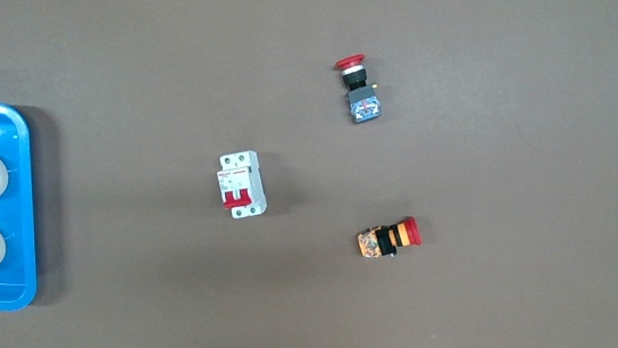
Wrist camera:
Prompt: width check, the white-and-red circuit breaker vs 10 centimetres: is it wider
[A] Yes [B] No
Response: B

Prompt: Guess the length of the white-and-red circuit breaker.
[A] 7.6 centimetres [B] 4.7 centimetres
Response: A

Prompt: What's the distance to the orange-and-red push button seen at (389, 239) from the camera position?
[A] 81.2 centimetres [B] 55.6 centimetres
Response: B

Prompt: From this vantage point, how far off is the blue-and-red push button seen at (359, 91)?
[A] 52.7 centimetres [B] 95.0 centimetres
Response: A

